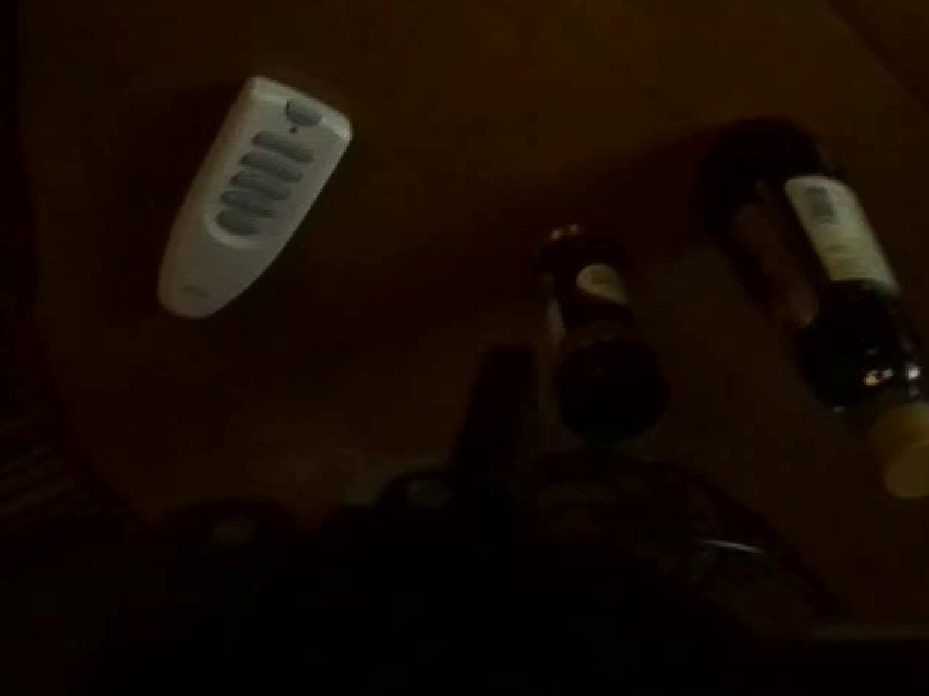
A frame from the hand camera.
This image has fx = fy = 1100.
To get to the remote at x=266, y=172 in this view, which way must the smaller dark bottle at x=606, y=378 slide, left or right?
Left
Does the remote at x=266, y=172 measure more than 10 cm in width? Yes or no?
No
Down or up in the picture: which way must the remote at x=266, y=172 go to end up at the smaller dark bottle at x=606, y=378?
Down
